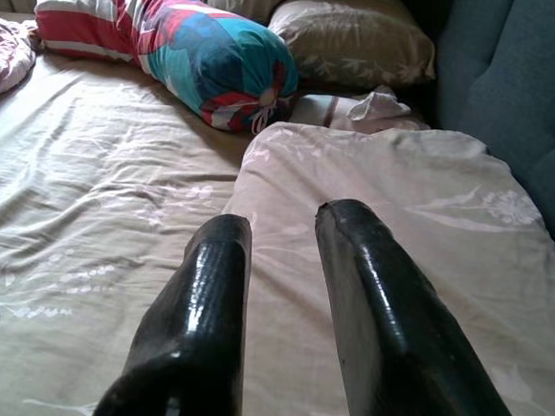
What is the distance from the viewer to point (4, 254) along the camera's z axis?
1.641 feet

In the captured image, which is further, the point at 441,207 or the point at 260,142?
the point at 260,142

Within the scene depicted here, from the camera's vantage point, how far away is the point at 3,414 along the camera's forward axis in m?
0.343

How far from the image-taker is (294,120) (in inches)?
29.36

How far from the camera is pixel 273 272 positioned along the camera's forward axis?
348 mm

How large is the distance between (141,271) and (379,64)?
2.150 ft

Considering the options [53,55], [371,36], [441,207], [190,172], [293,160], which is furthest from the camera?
[53,55]

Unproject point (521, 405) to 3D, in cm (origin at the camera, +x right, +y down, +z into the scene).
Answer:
(16.3, 13.2, 25.6)

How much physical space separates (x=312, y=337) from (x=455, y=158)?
33.0 centimetres

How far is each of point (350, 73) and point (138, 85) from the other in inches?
19.52

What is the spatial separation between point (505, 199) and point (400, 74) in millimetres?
495

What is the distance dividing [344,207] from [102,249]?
0.503m

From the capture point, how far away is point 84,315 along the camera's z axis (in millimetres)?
436

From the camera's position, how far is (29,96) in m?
0.848

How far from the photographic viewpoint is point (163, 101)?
84.5 centimetres

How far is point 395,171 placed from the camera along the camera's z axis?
18.83 inches

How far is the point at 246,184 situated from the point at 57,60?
84.6cm

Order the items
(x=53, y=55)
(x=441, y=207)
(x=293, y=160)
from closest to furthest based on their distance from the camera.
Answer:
(x=441, y=207) < (x=293, y=160) < (x=53, y=55)

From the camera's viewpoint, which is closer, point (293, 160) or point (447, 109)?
point (293, 160)

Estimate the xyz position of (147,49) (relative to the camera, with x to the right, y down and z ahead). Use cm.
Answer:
(-28.5, -34.9, 83.1)

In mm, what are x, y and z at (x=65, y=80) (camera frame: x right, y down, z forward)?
(-513, -308, 910)

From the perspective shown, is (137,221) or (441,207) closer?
(441,207)

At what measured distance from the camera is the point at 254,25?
70.2 centimetres
